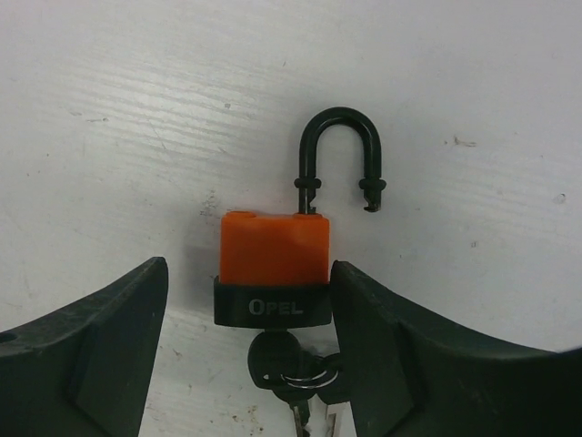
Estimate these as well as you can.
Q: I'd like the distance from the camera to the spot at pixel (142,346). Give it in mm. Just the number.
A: 112
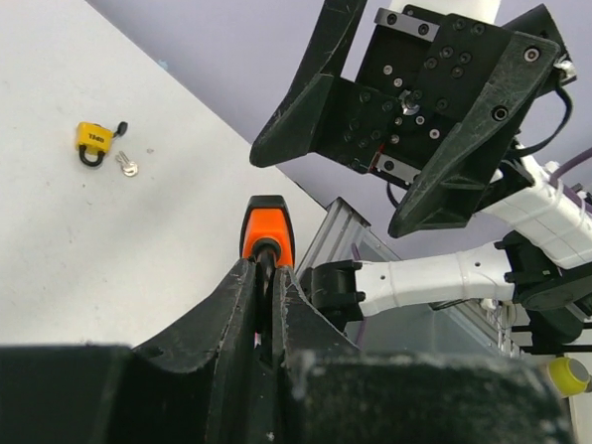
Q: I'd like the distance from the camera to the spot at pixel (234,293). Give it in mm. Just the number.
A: 110
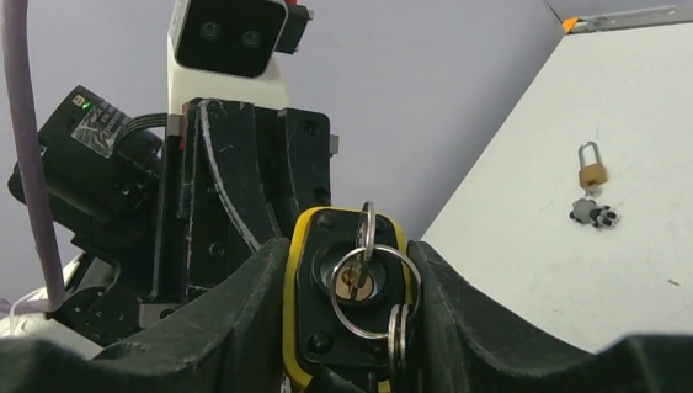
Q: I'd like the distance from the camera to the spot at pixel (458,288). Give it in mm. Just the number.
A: 104
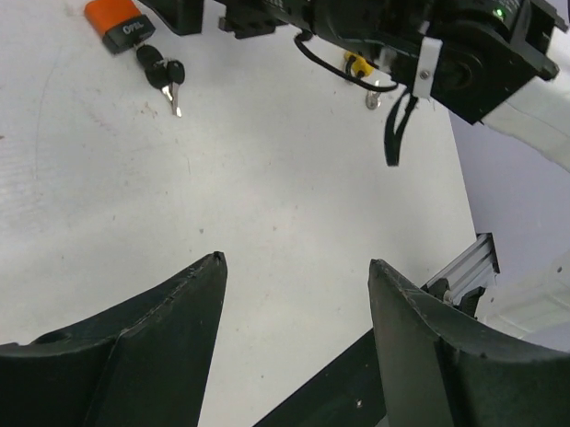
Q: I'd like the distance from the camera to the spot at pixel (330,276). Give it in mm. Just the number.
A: 525
